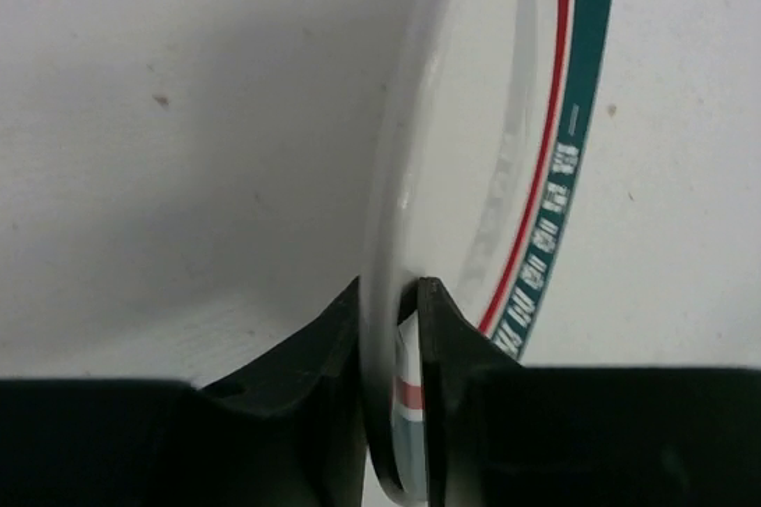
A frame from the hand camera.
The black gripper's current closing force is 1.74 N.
Along the direction of approach, how far does the rimmed plate seen at column 498, row 163 lie ahead of the tips? No need to be exact. Don't use digits. Answer: Eighty-seven millimetres
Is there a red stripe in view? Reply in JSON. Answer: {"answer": "yes"}
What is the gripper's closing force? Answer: The gripper's closing force is 1.74 N.
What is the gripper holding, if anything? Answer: The gripper is holding the edge of a white, curved, dish-like object.
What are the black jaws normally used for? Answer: Grasping and holding objects
